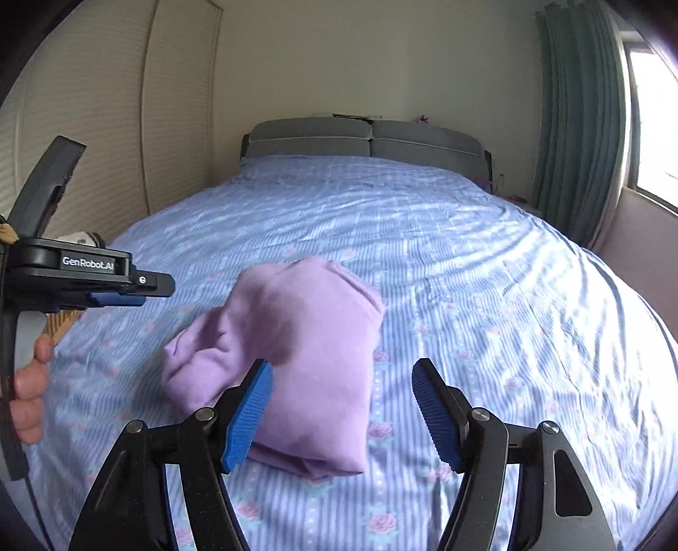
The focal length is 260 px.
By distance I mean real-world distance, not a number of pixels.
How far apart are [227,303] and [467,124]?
7.520 feet

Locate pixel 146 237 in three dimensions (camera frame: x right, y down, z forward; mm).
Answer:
(-513, -140, 531)

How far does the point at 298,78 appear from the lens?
5.133 feet

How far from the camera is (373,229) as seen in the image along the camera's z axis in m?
0.559

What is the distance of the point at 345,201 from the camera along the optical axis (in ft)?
2.467

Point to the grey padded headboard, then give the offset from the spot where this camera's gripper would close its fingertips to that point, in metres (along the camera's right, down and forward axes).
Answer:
(368,141), offset (0.179, -1.088, 1.487)

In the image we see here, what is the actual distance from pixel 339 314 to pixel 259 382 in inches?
5.23

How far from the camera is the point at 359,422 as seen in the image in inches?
6.85

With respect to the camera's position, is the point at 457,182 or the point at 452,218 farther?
the point at 457,182

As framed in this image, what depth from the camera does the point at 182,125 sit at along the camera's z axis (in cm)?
137.0

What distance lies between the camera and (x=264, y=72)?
1.524m

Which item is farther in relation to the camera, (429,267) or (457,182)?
(457,182)

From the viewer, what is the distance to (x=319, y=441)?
0.507 feet

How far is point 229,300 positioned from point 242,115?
2.231 meters

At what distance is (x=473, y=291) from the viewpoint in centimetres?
37.0

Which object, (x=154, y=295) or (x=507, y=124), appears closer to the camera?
(x=154, y=295)

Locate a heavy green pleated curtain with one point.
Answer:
(581, 118)

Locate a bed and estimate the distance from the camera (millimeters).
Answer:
[487,296], 364 millimeters

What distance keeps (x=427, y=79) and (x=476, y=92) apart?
44.1cm

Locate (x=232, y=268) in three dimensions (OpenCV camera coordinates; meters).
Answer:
(-0.177, -0.036, 0.392)
